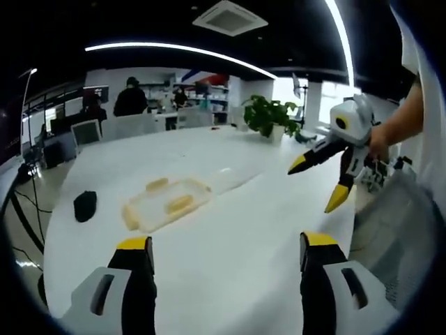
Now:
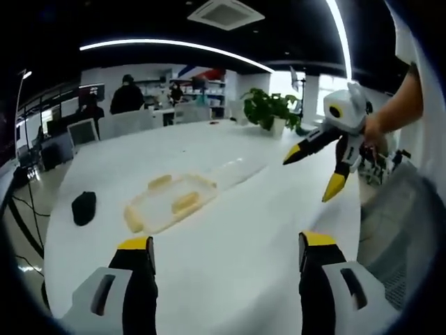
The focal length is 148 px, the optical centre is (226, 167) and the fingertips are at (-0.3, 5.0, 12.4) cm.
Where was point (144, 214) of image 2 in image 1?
[141, 214]
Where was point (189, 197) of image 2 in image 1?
[183, 200]
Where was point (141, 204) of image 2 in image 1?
[138, 203]
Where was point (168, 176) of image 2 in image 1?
[165, 179]
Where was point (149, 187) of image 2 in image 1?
[147, 188]
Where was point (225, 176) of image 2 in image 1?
[220, 181]
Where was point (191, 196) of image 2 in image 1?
[186, 199]
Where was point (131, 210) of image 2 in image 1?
[129, 209]
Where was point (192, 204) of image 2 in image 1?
[186, 206]
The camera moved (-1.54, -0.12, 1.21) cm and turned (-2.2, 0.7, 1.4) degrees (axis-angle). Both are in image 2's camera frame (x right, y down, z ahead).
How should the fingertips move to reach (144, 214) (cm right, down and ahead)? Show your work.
In image 1: (141, 214)
Lens distortion: too large to triangulate
Estimated depth ≈ 23.3 cm
Right of the camera ≈ -15.2 cm
Down from the camera ≈ 8.7 cm
From the fingertips = (right, down, depth) − fingertips = (-15.2, 8.7, 23.3) − (-0.3, 5.0, 12.4) = (-14.9, 3.7, 10.9) cm
Between the fingers? no
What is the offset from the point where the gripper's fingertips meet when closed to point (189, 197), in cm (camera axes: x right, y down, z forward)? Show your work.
In image 1: (183, 200)
Lens distortion: small
Without the rotation = (183, 200) rotated by (2.2, -0.7, -1.4) degrees = (182, 195)
Shift in x = 182 − 189 = -7 px, too small to triangulate
Estimated depth ≈ 24.8 cm
Right of the camera ≈ -6.4 cm
Down from the camera ≈ 5.2 cm
From the fingertips = (right, down, depth) − fingertips = (-6.4, 5.2, 24.8) − (-0.3, 5.0, 12.4) = (-6.1, 0.2, 12.4) cm
Between the fingers? no
